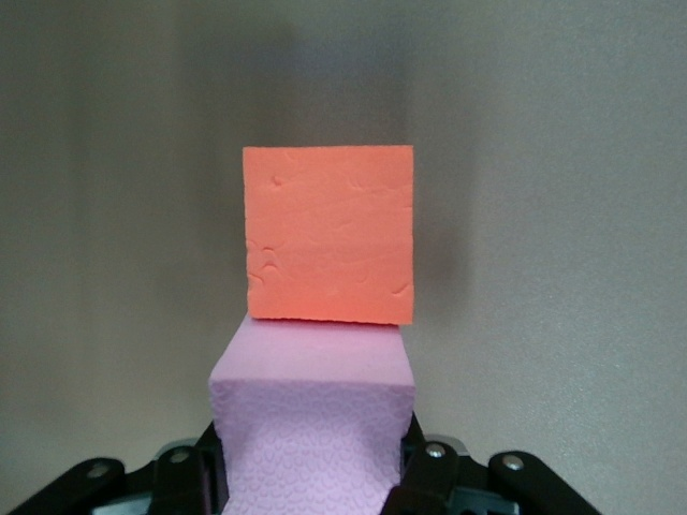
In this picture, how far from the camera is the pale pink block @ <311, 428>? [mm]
125mm

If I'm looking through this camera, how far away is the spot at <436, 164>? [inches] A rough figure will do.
8in

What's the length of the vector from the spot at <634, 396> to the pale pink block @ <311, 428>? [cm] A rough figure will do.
15cm

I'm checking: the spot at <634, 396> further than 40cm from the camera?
no

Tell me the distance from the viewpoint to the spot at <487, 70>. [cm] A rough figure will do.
19cm

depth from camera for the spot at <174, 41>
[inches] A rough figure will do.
9in

